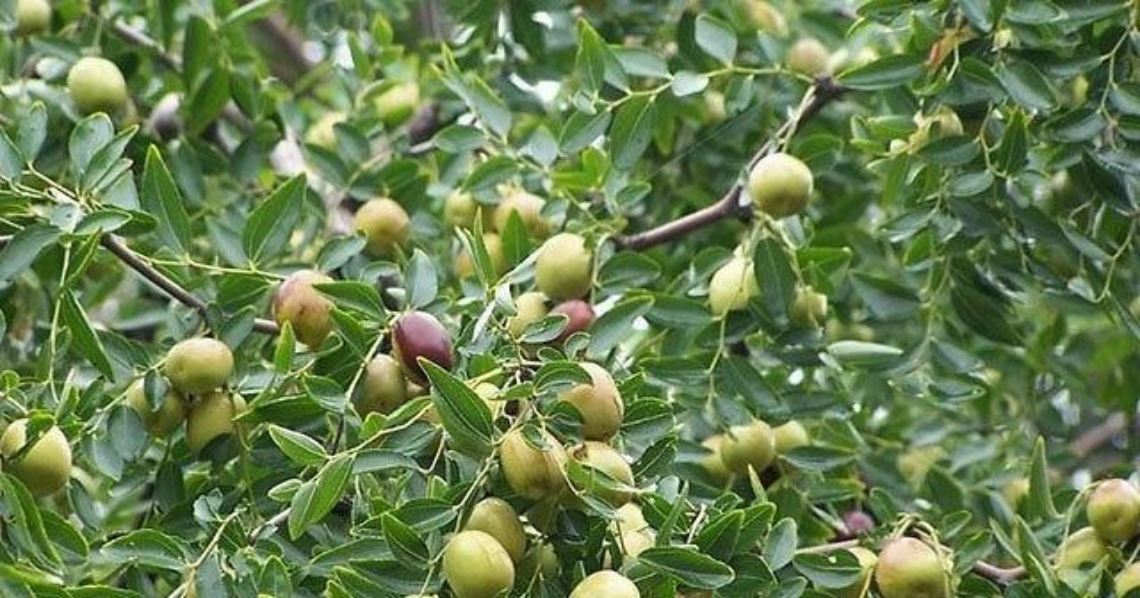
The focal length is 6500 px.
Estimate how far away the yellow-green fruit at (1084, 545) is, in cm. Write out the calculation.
Edges: (1055, 564), (1102, 541)
Actual size ≈ 2.2 cm
Apparent size = √((1102 - 1055)² + (564 - 541)²) = 52 px
Depth = focal length × actual size / apparent size = 6500 × 2.2 / 52 = 275.0 cm
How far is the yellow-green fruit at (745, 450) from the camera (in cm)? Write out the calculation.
Edges: (719, 450), (776, 450)
Actual size ≈ 2.5 cm
Apparent size = 776 - 719 = 57 px
Depth = focal length × actual size / apparent size = 6500 × 2.5 / 57 = 285.1 cm
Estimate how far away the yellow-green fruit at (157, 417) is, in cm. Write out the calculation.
Edges: (136, 379), (175, 429)
Actual size ≈ 2.7 cm
Apparent size = √((175 - 136)² + (429 - 379)²) = 63 px
Depth = focal length × actual size / apparent size = 6500 × 2.7 / 63 = 278.6 cm
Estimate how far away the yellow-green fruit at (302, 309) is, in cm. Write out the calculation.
Edges: (309, 269), (309, 347)
Actual size ≈ 3.3 cm
Apparent size = 347 - 269 = 78 px
Depth = focal length × actual size / apparent size = 6500 × 3.3 / 78 = 275.0 cm
